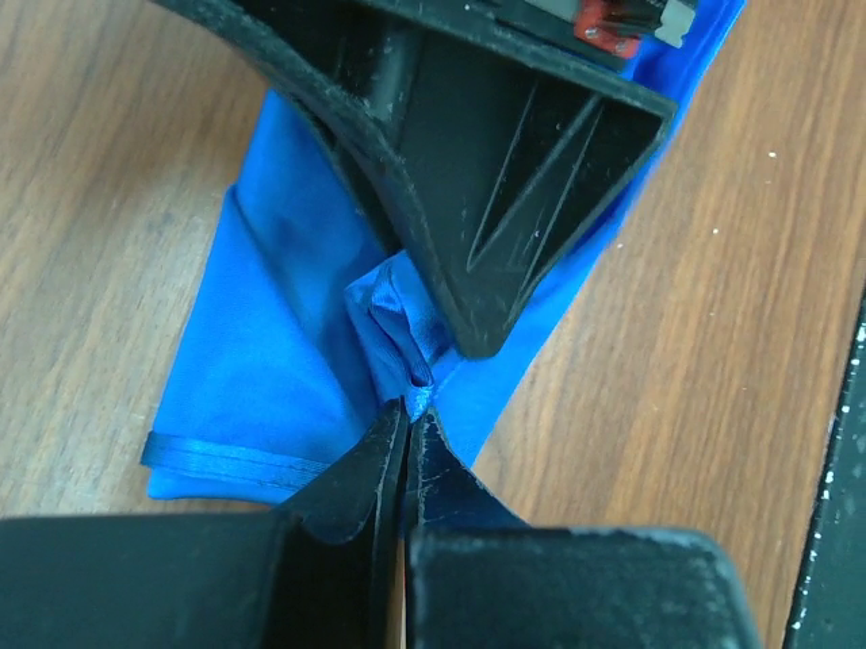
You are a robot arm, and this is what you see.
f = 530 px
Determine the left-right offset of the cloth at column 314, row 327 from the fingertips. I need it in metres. 0.03 m to the left
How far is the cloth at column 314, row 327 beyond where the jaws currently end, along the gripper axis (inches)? 1 in
